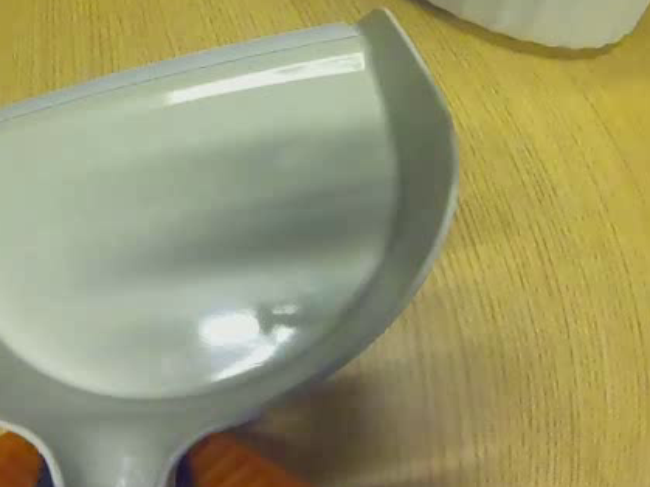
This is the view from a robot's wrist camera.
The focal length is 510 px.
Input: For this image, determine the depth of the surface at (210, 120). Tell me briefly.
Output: Depth: 16.7 centimetres.
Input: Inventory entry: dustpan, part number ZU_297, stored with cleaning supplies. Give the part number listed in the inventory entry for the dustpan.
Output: ZU_297
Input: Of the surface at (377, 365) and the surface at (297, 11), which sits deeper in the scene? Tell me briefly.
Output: The surface at (297, 11) is farther.
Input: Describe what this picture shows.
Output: A shiny grey dustpan is seen close up over a wood-grain surface, with orange gripper fingers at the bottom edge and part of a white object at the top right.
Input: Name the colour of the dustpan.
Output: Grey
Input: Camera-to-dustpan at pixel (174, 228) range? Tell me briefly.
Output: About 15.5 centimetres.
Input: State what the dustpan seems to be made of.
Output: It seems to be made of smooth, glossy plastic.
